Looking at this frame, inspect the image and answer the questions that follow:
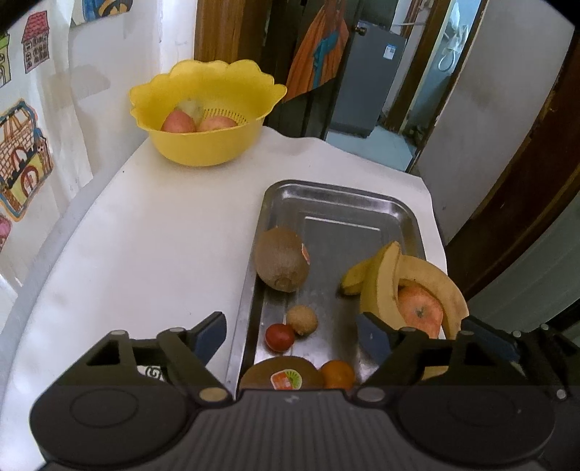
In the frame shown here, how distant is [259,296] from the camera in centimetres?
24.8

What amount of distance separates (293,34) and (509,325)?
38.79 inches

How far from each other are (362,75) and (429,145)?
0.604 meters

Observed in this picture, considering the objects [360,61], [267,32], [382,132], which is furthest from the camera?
[382,132]

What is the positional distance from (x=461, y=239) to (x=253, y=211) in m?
0.905

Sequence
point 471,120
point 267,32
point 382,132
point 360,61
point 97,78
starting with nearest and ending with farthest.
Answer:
point 97,78
point 267,32
point 471,120
point 360,61
point 382,132

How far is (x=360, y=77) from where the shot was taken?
4.567 feet

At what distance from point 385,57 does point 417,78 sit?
58.0 centimetres

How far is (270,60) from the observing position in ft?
1.760

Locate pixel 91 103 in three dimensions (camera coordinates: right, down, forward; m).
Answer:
(-0.247, -0.181, 0.221)

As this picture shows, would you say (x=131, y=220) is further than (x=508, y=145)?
No

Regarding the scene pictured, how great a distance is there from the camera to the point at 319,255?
29.3 cm

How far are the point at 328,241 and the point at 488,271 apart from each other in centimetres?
72.6

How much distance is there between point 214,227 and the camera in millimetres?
293

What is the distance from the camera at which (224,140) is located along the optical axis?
291 millimetres

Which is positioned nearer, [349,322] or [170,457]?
[170,457]

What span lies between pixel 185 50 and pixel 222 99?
0.382 feet

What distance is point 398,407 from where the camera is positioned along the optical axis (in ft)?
0.172

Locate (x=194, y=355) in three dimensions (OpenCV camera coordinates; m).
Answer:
(-0.031, 0.033, 0.076)

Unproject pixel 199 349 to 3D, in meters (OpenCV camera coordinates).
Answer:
(-0.038, 0.040, 0.100)

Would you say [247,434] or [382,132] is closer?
[247,434]

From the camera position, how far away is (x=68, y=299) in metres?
0.202

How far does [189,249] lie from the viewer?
0.885 feet
